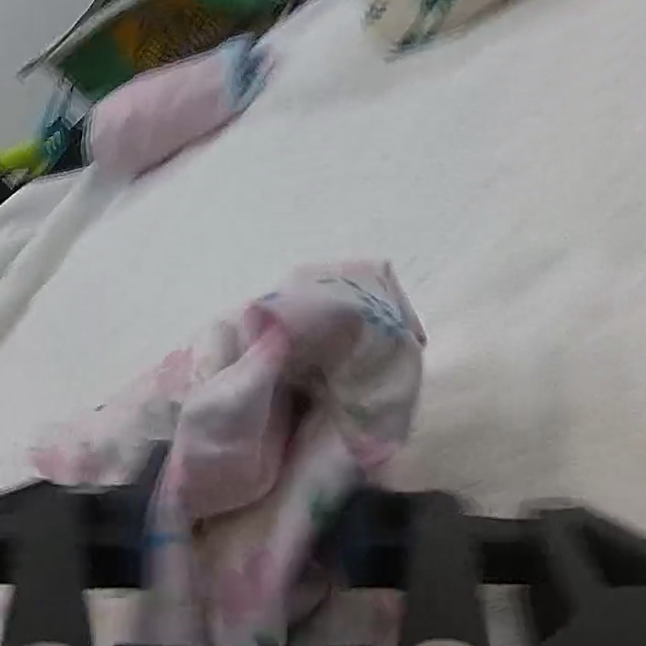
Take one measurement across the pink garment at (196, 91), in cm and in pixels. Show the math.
Physical span ≈ 17.3 cm
Endpoints: (88, 155), (260, 54)
Span in the image = √((260 − 88)² + (155 − 54)²) = 199 px
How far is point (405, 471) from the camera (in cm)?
16.7
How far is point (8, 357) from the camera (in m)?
0.49
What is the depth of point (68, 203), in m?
0.60
